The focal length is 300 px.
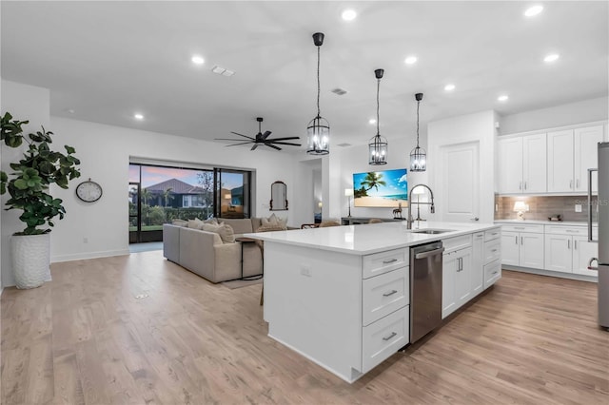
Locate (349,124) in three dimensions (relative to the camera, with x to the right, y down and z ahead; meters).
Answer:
(0.94, -1.64, 6.17)

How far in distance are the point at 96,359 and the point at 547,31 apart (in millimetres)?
4787

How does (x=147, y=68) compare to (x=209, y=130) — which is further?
(x=209, y=130)

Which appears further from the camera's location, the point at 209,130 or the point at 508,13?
the point at 209,130

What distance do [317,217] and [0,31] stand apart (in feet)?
30.6

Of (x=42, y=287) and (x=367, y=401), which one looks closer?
(x=367, y=401)

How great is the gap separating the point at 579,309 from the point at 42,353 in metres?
5.11

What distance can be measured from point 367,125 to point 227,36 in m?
4.02

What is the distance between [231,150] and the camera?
826 centimetres

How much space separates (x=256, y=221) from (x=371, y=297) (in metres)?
6.09

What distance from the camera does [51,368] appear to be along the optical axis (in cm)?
206

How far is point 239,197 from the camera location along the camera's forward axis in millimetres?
8914

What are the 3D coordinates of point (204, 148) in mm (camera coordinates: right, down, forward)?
(-2632, -1410, 7742)

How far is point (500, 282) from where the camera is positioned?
172 inches

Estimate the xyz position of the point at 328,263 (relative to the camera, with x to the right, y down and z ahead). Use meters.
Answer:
(0.17, 0.43, 2.04)

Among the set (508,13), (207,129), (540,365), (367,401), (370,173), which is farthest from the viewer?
(370,173)

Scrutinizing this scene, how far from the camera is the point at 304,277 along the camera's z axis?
2217 mm

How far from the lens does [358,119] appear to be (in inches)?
229

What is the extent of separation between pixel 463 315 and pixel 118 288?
427 cm

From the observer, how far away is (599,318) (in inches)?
108

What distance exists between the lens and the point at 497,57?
3.32 metres

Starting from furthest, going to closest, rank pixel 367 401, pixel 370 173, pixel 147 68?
pixel 370 173 → pixel 147 68 → pixel 367 401

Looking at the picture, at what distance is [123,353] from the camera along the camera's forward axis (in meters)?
2.27
